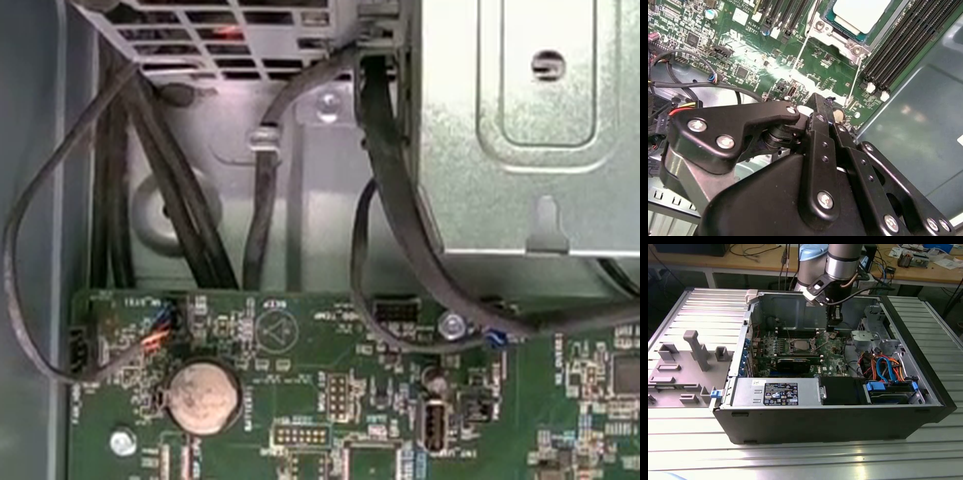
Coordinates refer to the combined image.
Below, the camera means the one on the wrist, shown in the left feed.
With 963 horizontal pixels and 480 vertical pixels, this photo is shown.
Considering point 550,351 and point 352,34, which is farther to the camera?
point 550,351

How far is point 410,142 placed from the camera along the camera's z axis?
0.17 meters

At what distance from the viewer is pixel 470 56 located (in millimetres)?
154

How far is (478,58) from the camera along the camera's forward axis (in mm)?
154

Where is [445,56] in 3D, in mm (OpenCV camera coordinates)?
(24, -35, 154)

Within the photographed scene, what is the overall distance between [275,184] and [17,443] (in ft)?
0.34

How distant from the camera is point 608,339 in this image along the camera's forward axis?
0.23 metres

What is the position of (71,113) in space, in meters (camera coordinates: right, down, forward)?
(-0.071, -0.036, 0.235)

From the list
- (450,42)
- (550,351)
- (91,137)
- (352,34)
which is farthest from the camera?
(91,137)

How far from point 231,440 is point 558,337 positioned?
0.324 ft

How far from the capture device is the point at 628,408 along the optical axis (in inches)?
9.06

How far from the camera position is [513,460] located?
0.23m

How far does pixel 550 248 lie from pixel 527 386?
91mm

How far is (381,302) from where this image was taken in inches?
9.08

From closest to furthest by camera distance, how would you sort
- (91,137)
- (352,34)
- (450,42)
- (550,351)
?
(450,42) → (352,34) → (550,351) → (91,137)

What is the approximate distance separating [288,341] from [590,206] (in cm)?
10.8

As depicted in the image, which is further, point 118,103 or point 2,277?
point 118,103

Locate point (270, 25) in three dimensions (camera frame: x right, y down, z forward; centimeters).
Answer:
(-1.1, -5.0, 19.1)

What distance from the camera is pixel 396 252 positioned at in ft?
0.81

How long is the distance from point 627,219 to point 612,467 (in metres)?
0.11

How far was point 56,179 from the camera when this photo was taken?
0.23 metres

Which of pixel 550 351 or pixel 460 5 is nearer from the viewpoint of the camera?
pixel 460 5

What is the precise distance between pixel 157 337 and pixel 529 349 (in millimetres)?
105
